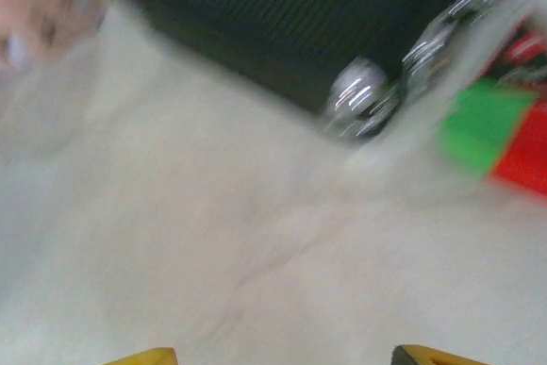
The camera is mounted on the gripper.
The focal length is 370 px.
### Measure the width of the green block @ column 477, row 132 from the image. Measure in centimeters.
roughly 3.2 cm

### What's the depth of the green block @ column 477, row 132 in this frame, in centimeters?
roughly 18.0 cm

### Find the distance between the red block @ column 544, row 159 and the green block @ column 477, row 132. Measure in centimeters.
roughly 3.1 cm

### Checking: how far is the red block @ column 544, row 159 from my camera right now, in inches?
roughly 6.7 in

